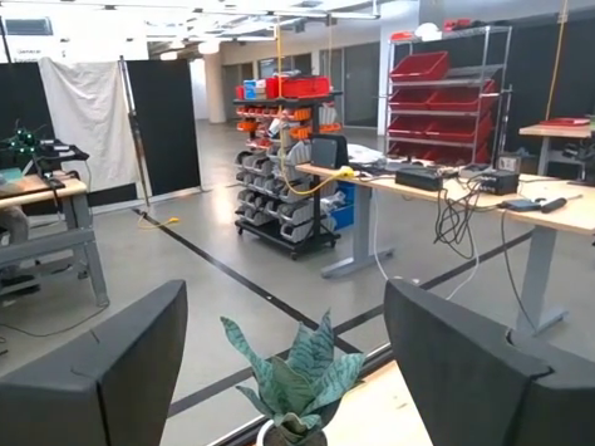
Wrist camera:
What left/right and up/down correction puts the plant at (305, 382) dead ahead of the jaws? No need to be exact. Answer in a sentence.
Slide 5 cm to the right and 25 cm down.
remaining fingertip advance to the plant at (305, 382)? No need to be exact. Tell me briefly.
The plant at (305, 382): 27 cm.
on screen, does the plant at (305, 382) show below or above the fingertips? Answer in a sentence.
In the image, the plant at (305, 382) is below the fingertips.
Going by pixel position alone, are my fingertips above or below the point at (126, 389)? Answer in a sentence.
The fingertips appear above the point at (126, 389) in the image.
